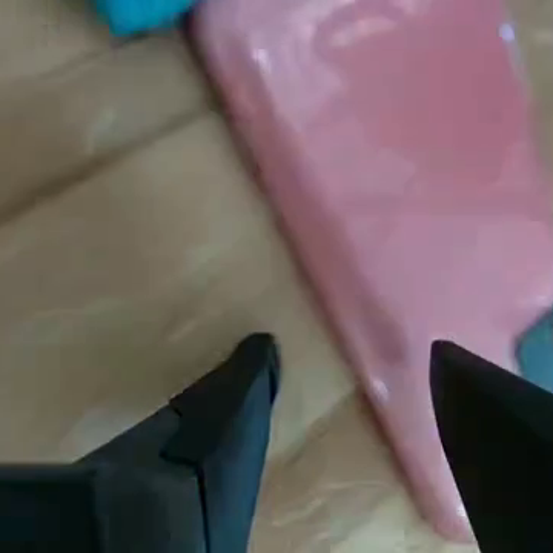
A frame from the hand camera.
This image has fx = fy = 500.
[INFO] tool-frame move to the thin pink-backed phone seen at (372, 86) (centimeters; positive means right and down and forward): +0.4, -5.8, +2.3
